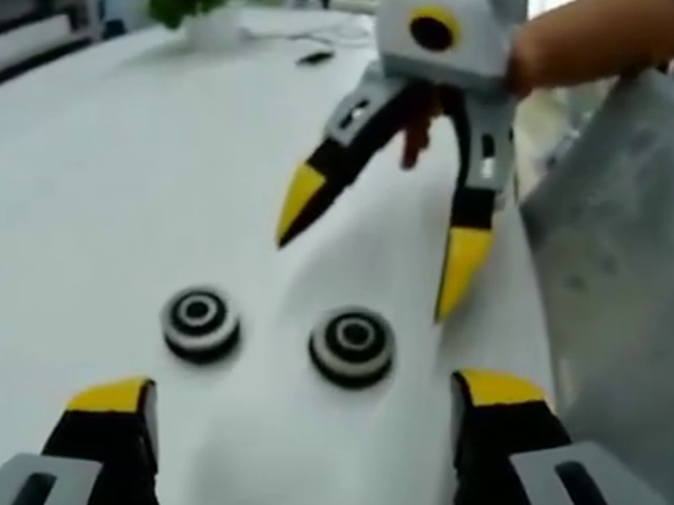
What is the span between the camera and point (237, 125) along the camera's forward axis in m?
0.389

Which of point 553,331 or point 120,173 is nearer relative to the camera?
point 553,331

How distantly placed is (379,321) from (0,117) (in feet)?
2.404

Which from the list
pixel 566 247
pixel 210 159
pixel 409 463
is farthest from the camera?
pixel 210 159

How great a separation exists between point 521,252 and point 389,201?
0.121m

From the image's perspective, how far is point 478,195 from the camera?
6.95 inches

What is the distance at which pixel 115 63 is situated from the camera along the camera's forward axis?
25.48 inches

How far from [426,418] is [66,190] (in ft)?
1.153

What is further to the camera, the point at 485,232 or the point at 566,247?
the point at 566,247

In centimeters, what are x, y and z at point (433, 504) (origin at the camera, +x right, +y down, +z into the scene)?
(4.7, 11.7, 13.3)

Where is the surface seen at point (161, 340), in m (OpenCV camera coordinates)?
(-0.097, 0.052, 0.181)

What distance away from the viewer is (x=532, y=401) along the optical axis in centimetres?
8.5

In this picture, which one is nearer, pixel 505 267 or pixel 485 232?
pixel 485 232

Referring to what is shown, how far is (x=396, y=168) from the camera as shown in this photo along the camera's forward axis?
0.346m

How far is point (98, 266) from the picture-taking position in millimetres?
212

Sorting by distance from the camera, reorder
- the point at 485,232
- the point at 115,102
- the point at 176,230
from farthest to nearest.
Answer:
the point at 115,102, the point at 176,230, the point at 485,232

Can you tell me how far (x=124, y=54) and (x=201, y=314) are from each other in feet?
3.002

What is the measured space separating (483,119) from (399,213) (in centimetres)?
12.1

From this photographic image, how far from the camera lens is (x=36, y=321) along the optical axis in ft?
0.550

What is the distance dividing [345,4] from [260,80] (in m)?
2.908

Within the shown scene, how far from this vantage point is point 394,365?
18.9 cm

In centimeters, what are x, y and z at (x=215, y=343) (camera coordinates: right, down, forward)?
(-5.9, 4.7, 16.9)

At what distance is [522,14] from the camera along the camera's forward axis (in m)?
0.142
